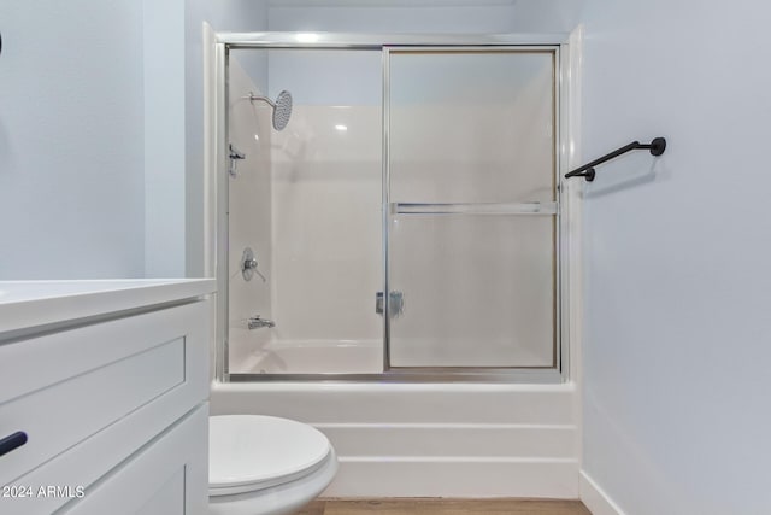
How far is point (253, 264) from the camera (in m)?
2.133
